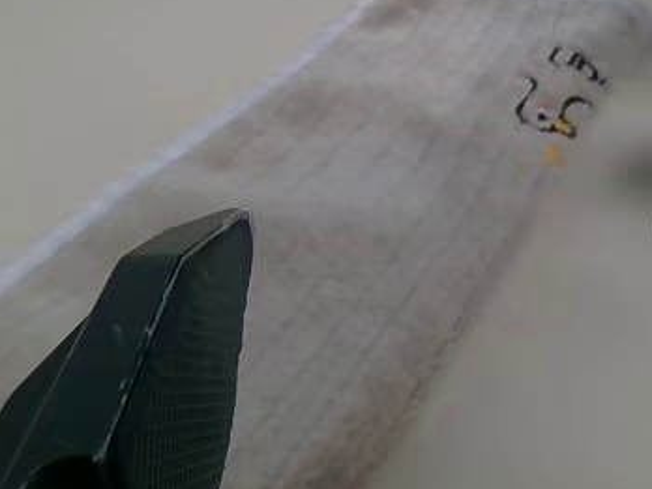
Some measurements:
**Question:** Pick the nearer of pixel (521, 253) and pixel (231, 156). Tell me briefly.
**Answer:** pixel (521, 253)

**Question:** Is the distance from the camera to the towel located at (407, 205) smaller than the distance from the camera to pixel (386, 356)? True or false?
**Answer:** False

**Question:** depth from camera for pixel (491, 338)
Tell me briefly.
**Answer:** Approximately 178 mm.

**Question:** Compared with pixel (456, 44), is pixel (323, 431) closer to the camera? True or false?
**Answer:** True

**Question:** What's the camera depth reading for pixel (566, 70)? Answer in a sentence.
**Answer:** I'd estimate 259 mm.

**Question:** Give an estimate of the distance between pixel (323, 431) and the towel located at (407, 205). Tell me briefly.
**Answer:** 73 mm

